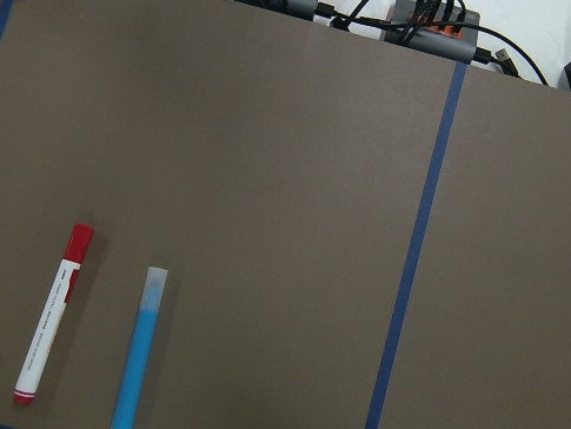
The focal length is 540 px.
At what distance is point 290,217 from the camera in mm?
460

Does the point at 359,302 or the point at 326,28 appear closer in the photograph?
the point at 359,302

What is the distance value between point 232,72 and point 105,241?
18.2 centimetres

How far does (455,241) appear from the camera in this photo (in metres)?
0.46

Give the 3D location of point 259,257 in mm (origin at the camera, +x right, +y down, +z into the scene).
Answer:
(-22, 36, 453)

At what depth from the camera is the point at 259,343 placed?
44.1 centimetres

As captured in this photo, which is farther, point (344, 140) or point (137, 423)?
point (344, 140)

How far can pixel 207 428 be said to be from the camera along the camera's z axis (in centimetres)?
42.7

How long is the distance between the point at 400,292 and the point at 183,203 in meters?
0.20

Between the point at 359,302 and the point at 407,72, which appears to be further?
the point at 407,72

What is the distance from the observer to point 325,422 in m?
0.43

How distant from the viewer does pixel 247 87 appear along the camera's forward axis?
47.8 cm

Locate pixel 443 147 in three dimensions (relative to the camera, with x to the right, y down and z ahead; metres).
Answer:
(0.138, -0.058, 0.477)

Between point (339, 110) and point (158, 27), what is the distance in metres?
0.18

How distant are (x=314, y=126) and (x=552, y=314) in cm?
25.7

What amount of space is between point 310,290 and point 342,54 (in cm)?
21.1

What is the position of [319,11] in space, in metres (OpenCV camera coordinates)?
(0.036, -0.215, 0.577)

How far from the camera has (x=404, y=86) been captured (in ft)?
1.59

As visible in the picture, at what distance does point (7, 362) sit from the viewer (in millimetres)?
429

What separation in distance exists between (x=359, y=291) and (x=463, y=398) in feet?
0.39

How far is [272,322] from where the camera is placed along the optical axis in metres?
0.44
